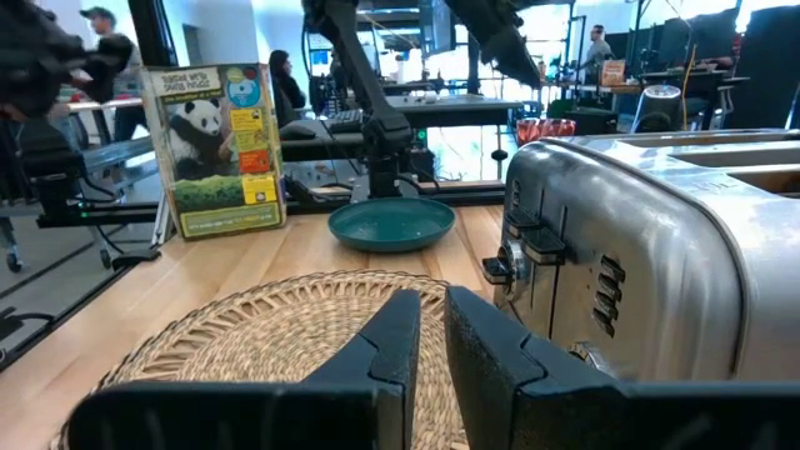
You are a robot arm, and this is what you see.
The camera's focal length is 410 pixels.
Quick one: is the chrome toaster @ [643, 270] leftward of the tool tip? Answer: no
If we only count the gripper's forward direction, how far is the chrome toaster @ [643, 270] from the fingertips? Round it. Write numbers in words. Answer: seven centimetres
